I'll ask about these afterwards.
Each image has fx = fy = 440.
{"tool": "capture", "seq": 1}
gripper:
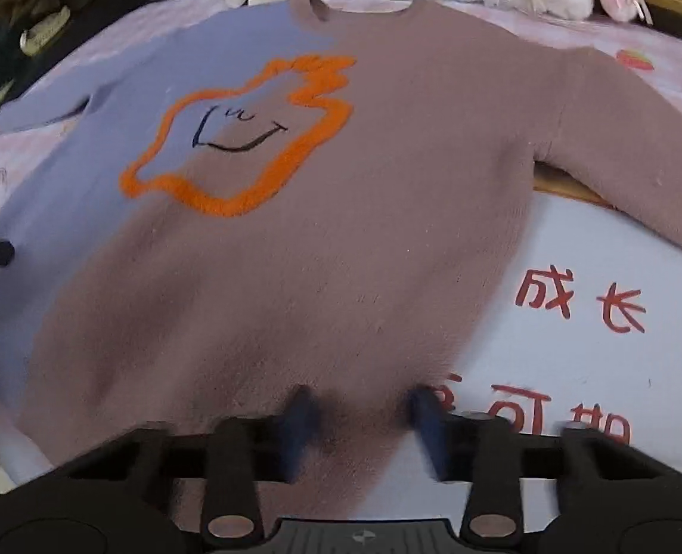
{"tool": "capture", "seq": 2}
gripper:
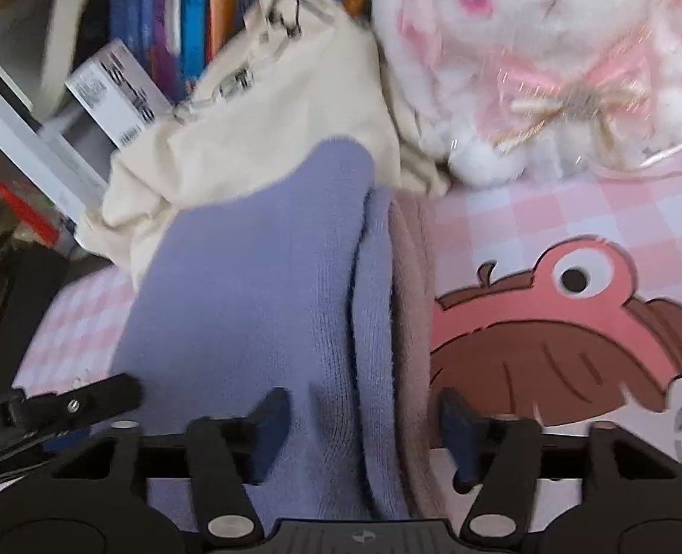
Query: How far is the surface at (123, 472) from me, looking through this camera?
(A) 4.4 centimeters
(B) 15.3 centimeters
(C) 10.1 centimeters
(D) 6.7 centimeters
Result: (D)
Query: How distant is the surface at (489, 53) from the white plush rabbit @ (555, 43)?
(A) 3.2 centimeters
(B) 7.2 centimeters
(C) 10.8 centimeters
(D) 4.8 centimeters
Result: (A)
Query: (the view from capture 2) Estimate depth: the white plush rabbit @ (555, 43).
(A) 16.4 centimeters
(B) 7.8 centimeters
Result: (A)
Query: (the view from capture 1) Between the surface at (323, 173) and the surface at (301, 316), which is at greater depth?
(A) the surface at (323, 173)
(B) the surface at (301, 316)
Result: (A)
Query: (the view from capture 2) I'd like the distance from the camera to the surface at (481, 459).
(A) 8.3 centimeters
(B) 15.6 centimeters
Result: (A)
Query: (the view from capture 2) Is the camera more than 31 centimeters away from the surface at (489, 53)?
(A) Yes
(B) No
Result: (B)
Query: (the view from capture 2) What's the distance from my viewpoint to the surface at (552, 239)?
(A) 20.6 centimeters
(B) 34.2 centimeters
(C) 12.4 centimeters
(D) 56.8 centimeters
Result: (A)
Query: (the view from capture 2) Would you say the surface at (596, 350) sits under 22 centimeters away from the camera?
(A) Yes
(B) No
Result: (A)
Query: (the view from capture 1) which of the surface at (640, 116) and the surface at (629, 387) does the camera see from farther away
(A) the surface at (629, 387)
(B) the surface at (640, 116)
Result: (B)
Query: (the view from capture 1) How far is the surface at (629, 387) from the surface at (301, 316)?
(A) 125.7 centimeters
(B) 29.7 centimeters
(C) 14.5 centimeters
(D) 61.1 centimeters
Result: (C)
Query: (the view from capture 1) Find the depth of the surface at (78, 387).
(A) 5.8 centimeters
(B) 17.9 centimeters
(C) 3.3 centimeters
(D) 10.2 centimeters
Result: (B)
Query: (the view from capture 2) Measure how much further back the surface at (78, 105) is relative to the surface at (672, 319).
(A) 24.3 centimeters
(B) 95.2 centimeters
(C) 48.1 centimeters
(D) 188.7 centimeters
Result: (A)
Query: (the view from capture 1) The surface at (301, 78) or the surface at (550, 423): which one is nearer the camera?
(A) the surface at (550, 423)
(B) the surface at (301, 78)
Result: (A)
